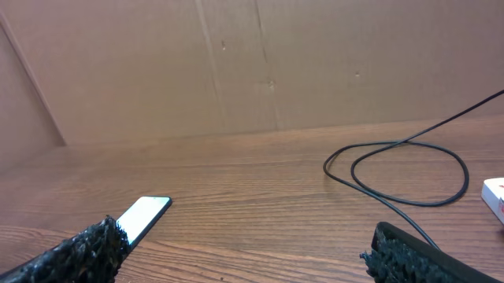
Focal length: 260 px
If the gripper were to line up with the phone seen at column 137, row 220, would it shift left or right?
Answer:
The phone seen at column 137, row 220? left.
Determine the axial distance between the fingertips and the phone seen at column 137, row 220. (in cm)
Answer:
About 25.6 cm along the axis.
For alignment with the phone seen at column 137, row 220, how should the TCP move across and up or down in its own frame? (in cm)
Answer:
You'd move 18.9 cm left and 22.6 cm down.
